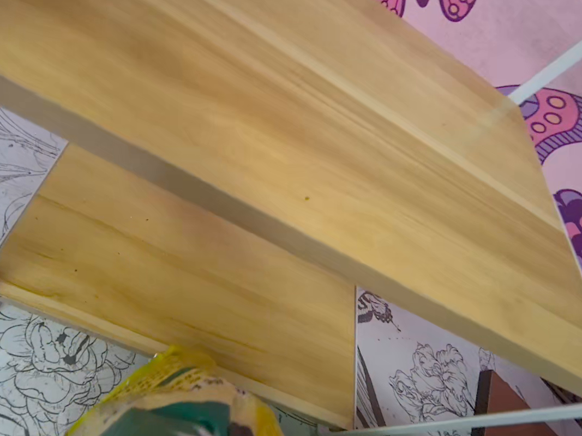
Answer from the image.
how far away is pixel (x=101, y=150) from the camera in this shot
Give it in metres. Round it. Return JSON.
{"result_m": 0.10}
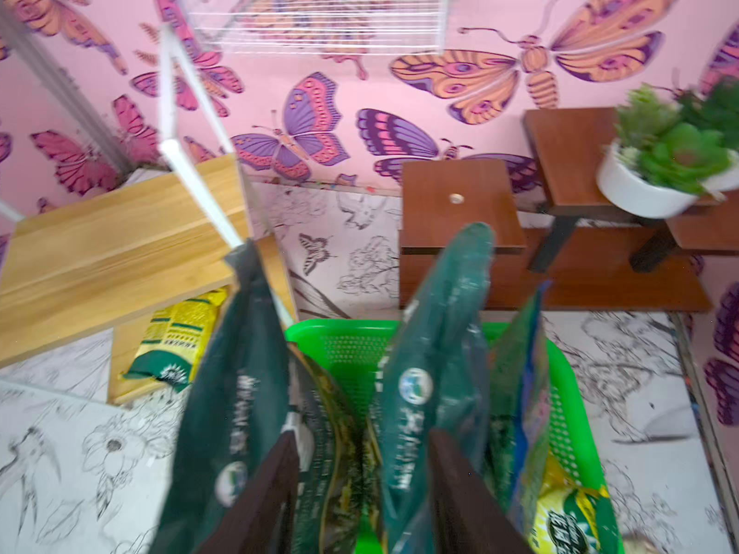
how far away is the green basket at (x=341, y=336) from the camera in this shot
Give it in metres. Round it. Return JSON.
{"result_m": 0.45}
